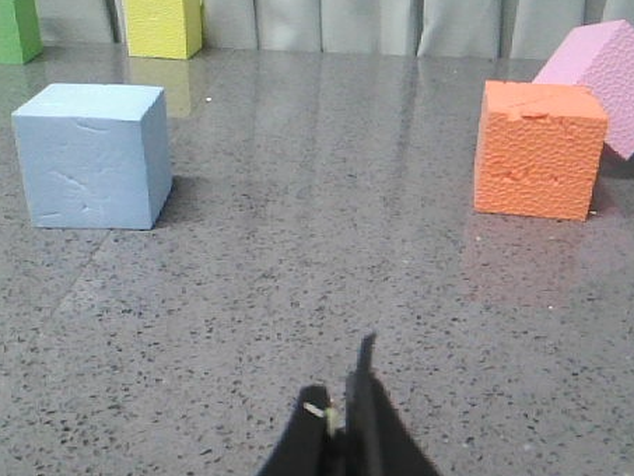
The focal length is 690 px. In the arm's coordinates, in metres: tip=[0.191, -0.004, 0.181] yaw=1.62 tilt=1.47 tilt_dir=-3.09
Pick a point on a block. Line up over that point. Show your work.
Block: at (93, 150)
Spot straight below the gripper: below the picture
Offset right in the picture ≈ -0.120 m
Offset up in the picture ≈ 0.229 m
Picture right, in the arm's axes = (cos(yaw), sin(yaw)) = (cos(1.62), sin(1.62)) = (-0.049, 0.999)
Picture up, in the arm's axes = (-sin(yaw), cos(yaw)) = (-0.999, -0.049)
Move = offset right × picture right + offset up × picture up = -0.120 × (-0.049, 0.999) + 0.229 × (-0.999, -0.049) = (-0.223, -0.131) m
Target = tip + move = (0.191, -0.004) + (-0.223, -0.131) = (-0.032, -0.135) m
Distance to move = √((-0.223)² + (-0.131)²) = 0.259 m
Already lined up (within 0.02 m)? 0.259 ≥ 0.02, so no
